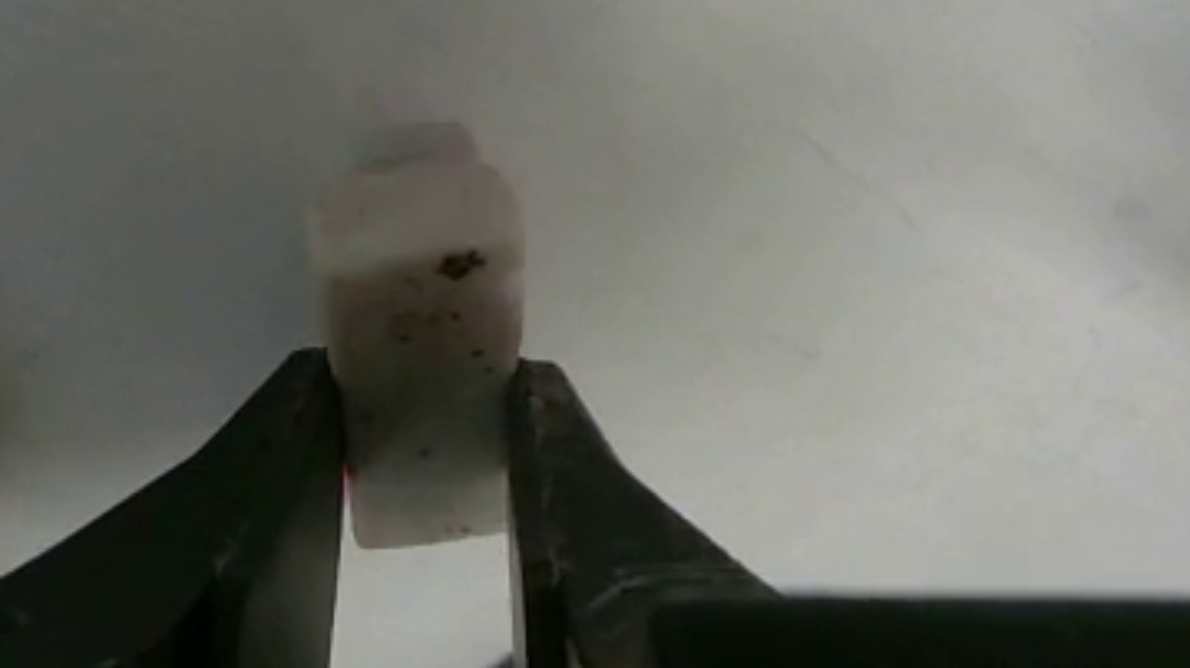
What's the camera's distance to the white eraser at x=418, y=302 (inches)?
about 4.9 inches
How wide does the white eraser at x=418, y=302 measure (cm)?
about 1.9 centimeters
